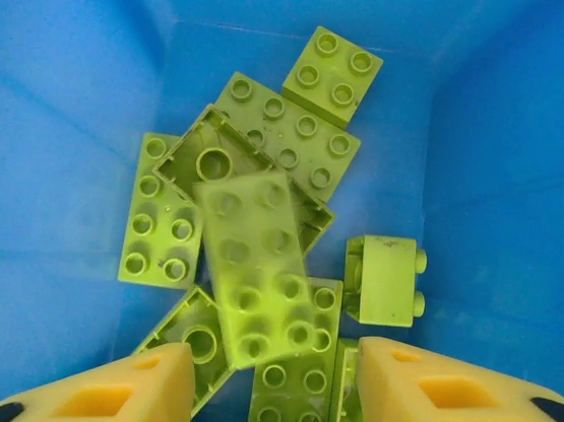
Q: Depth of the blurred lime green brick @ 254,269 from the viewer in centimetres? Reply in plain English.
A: Estimated at 12 cm.
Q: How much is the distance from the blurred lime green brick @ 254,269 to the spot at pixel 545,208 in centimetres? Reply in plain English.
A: Roughly 8 cm in a straight line.
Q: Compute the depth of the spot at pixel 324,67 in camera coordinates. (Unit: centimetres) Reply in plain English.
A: It's roughly 16 cm from the lens.
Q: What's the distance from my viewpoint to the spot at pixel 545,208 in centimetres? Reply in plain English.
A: Depth: 10 cm.
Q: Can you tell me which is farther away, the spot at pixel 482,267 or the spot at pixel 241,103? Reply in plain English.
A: It would be the spot at pixel 241,103.
